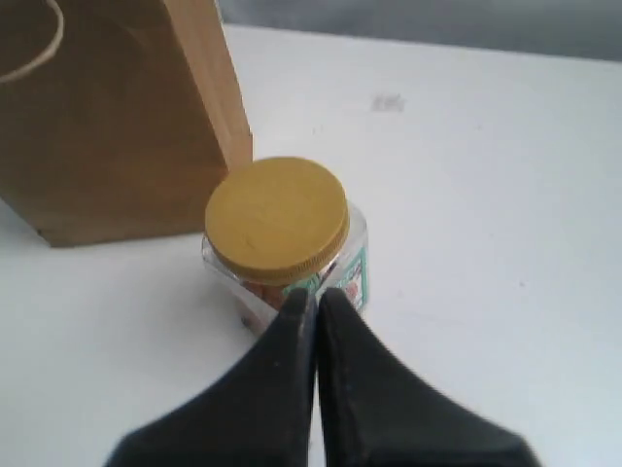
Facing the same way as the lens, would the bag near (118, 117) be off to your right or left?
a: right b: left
b
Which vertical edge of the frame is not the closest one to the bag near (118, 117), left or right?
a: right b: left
a
